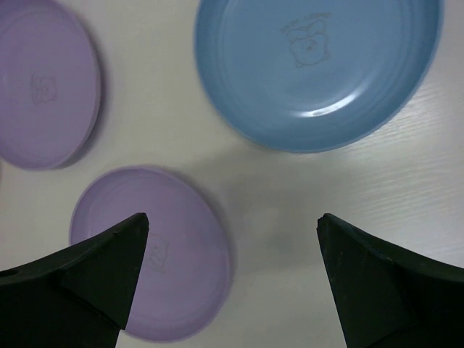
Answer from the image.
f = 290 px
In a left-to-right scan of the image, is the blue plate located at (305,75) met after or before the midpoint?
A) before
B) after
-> B) after
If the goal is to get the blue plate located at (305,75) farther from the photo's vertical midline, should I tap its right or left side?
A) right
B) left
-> B) left
